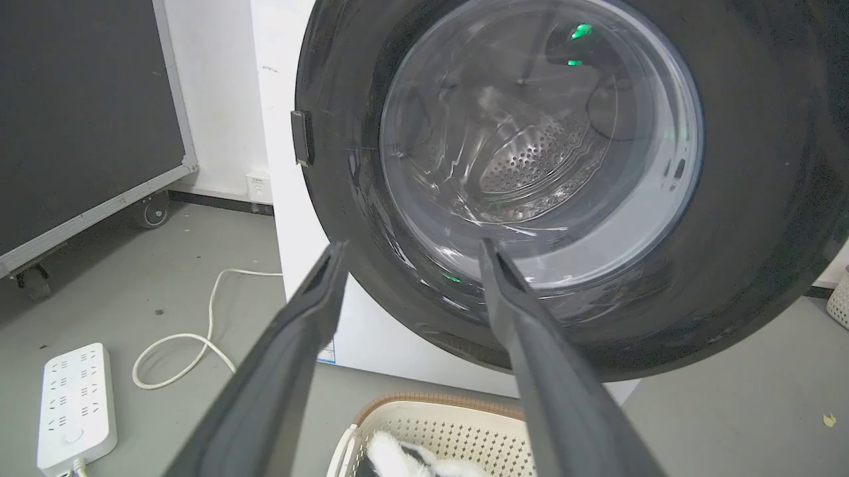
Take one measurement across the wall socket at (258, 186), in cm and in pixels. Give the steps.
Physical size ≈ 11.3 cm
Opposite edges: (257, 171), (261, 203)
Apparent size = √((261 - 257)² + (203 - 171)²) = 32 px
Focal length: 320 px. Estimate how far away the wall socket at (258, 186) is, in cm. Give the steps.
Distance = focal length · physical size / apparent size = 320 · 11.3 / 32 = 113.0 cm
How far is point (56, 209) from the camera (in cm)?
69.8
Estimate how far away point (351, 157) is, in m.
0.389
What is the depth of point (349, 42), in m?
0.325
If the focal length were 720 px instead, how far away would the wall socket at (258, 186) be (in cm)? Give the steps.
Distance = focal length · physical size / apparent size = 720 · 11.3 / 32 = 254.3 cm
